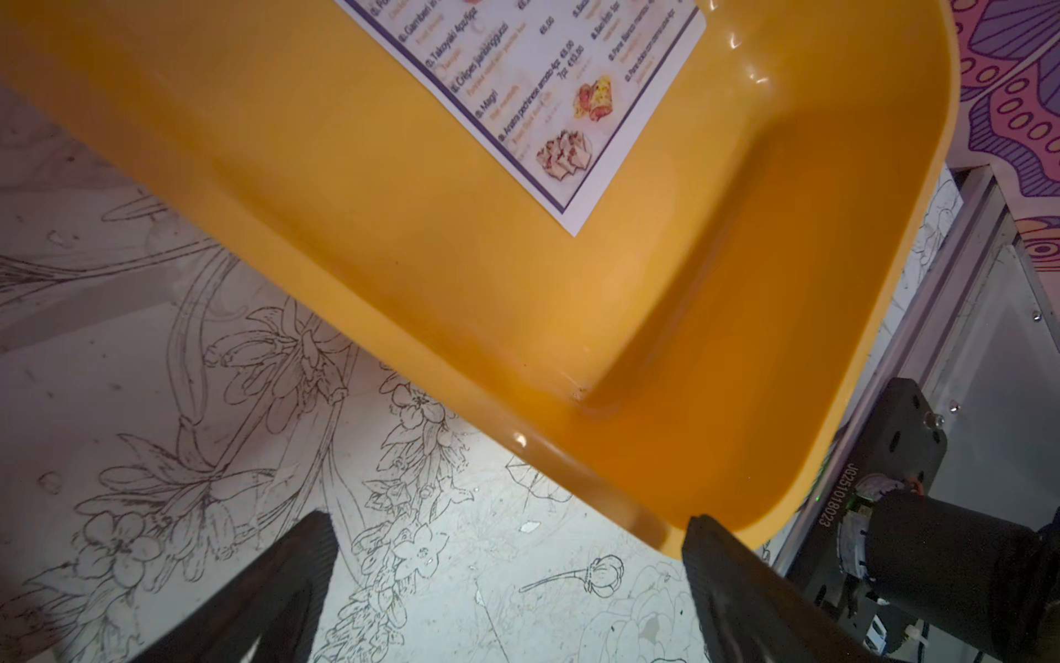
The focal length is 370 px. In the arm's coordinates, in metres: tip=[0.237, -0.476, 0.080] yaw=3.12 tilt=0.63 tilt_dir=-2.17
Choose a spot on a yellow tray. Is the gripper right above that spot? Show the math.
Yellow tray: pixel (657, 348)
Where the gripper would land: (455, 462)
Error right in the picture ≈ 0.100 m
Error up in the picture ≈ 0.043 m
Picture right, in the arm's axes = (cos(yaw), sin(yaw)) = (cos(3.12), sin(3.12)) = (-1.000, 0.022)
Picture up, in the arm's axes = (-sin(yaw), cos(yaw)) = (-0.022, -1.000)
Move = error right × picture right + error up × picture up = 0.100 × (-1.000, 0.022) + 0.043 × (-0.022, -1.000) = (-0.101, -0.041) m
New position = tip + move = (0.237, -0.476) + (-0.101, -0.041) = (0.136, -0.517) m
Length of the move = √((-0.101)² + (-0.041)²) = 0.109 m
Lined up (within 0.02 m)? 0.109 ≥ 0.02, so no
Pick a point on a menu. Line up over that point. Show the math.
Menu: pixel (554, 77)
Where the gripper would land: (455, 462)
Error right in the picture ≈ 0.044 m
Error up in the picture ≈ 0.159 m
Picture right, in the arm's axes = (cos(yaw), sin(yaw)) = (cos(3.12), sin(3.12)) = (-1.000, 0.022)
Picture up, in the arm's axes = (-sin(yaw), cos(yaw)) = (-0.022, -1.000)
Move = error right × picture right + error up × picture up = 0.044 × (-1.000, 0.022) + 0.159 × (-0.022, -1.000) = (-0.047, -0.158) m
New position = tip + move = (0.237, -0.476) + (-0.047, -0.158) = (0.190, -0.634) m
Length of the move = √((-0.047)² + (-0.158)²) = 0.165 m
Lined up before the move (within 0.02 m)? 0.165 ≥ 0.02, so no
